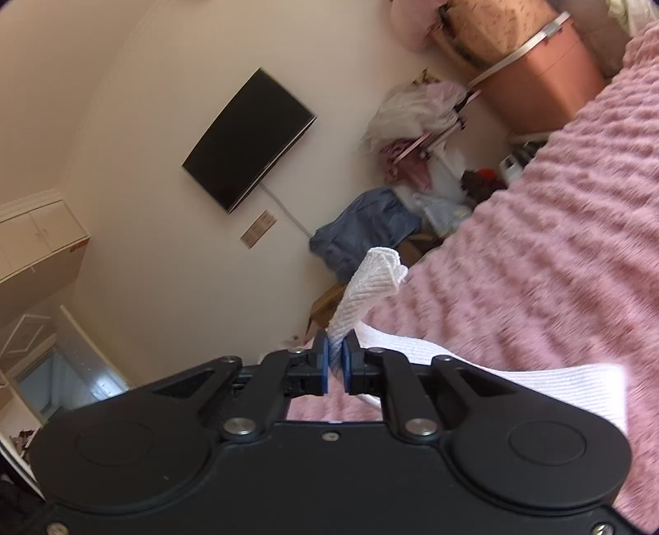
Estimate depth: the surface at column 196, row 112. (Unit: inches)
The depth is 60.7 inches.

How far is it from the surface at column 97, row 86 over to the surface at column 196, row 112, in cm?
Roughly 108.8 centimeters.

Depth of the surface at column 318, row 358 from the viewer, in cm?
Approximately 10.1 centimeters.

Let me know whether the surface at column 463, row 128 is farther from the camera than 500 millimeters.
Yep

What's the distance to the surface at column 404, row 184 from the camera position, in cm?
Somewhere near 152.9 centimeters.

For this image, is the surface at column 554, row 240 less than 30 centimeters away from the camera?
Nope

